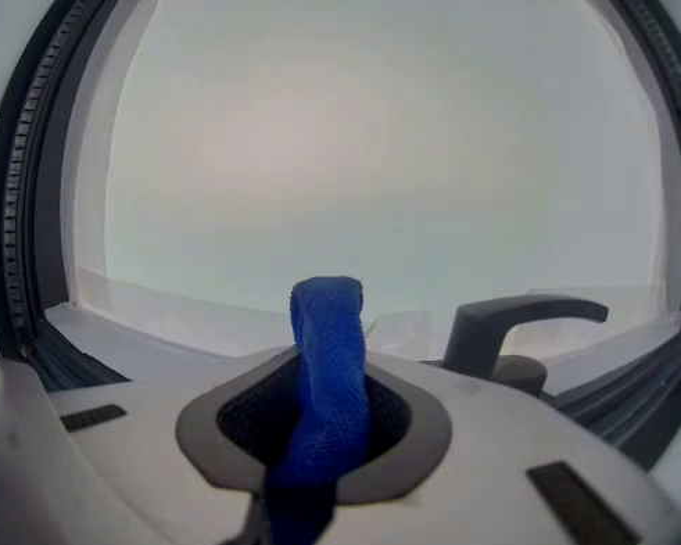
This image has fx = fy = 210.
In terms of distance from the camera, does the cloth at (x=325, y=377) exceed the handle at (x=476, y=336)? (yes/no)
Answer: no
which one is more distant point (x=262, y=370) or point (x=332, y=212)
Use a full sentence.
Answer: As for point (x=262, y=370) and point (x=332, y=212), the farther away is point (x=332, y=212).
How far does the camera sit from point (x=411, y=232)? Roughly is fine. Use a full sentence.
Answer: The distance from the camera to point (x=411, y=232) comes out to 12 cm.
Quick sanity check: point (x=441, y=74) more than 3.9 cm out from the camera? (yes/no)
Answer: yes
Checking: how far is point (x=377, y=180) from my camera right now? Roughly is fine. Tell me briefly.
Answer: The distance between the lens and point (x=377, y=180) is 11 cm.
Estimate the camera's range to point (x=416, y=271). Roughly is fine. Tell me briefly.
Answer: Point (x=416, y=271) appears at a camera distance of 12 cm.
